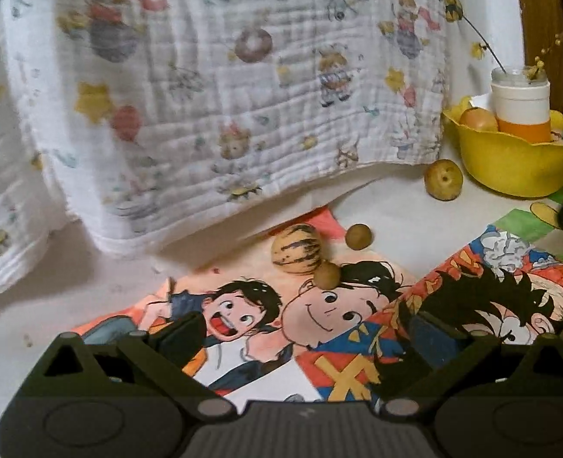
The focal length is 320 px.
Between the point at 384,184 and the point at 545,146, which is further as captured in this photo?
the point at 384,184

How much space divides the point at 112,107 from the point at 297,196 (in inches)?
8.22

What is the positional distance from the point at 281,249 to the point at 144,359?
22.6cm

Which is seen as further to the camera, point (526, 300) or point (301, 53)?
point (301, 53)

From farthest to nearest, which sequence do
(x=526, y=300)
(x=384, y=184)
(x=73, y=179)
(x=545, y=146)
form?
(x=384, y=184) > (x=545, y=146) > (x=526, y=300) > (x=73, y=179)

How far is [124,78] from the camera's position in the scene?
19.2 cm

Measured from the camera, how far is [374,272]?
0.993ft

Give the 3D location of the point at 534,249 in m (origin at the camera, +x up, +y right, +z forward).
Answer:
(-0.019, 0.258, 0.252)

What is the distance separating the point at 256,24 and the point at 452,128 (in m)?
0.318

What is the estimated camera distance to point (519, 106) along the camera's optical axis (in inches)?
11.10

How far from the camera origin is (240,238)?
33.0 cm

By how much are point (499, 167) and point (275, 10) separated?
30.6cm

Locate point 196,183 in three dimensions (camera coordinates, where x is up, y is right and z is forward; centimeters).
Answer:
(3.8, -7.0, 25.7)

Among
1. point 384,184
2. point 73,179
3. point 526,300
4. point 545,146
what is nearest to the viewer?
point 73,179

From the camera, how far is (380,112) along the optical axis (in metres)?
0.325

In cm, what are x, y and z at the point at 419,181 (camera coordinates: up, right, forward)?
(6.9, 19.5, 42.0)

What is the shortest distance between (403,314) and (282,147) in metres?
0.187

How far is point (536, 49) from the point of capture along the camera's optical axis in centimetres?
32.3

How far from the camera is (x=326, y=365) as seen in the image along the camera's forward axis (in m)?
0.223

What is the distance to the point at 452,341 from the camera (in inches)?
3.67

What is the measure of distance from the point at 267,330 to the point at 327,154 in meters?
0.184

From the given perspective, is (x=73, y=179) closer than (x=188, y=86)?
Yes

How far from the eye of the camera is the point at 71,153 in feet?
0.589
